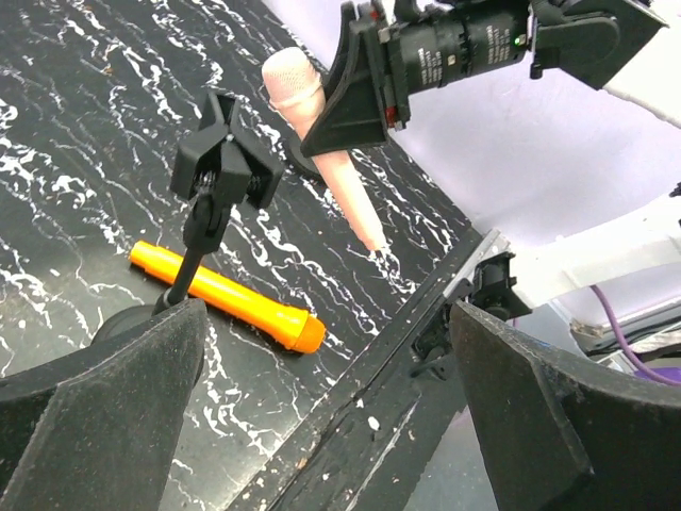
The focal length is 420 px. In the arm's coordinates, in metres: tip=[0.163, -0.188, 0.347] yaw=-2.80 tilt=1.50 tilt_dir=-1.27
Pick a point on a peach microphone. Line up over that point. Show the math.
Peach microphone: at (289, 75)
Where the gripper would land: (159, 457)
Gap right in the picture ≈ -0.001 m
Gap up in the picture ≈ 0.250 m
Picture right, in the arm's axes = (cos(yaw), sin(yaw)) = (cos(-2.80), sin(-2.80)) = (-0.942, -0.335)
Picture up, in the arm's axes = (-sin(yaw), cos(yaw)) = (0.335, -0.942)
Move = gap right × picture right + gap up × picture up = -0.001 × (-0.942, -0.335) + 0.250 × (0.335, -0.942) = (0.085, -0.235) m
New position = tip + move = (0.163, -0.188) + (0.085, -0.235) = (0.248, -0.423) m
Length of the move = √(0.085² + (-0.235)²) = 0.250 m
Lined up already (within 0.02 m)? 0.250 ≥ 0.02, so no
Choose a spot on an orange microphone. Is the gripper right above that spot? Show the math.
Orange microphone: at (294, 327)
Where the gripper would land: (159, 457)
Gap right in the picture ≈ 0.106 m
Gap up in the picture ≈ 0.138 m
Picture right, in the arm's axes = (cos(yaw), sin(yaw)) = (cos(-2.80), sin(-2.80)) = (-0.942, -0.335)
Picture up, in the arm's axes = (-sin(yaw), cos(yaw)) = (0.335, -0.942)
Move = gap right × picture right + gap up × picture up = 0.106 × (-0.942, -0.335) + 0.138 × (0.335, -0.942) = (-0.054, -0.166) m
New position = tip + move = (0.163, -0.188) + (-0.054, -0.166) = (0.109, -0.354) m
Length of the move = √((-0.054)² + (-0.166)²) = 0.175 m
Lined up (within 0.02 m)? 0.175 ≥ 0.02, so no
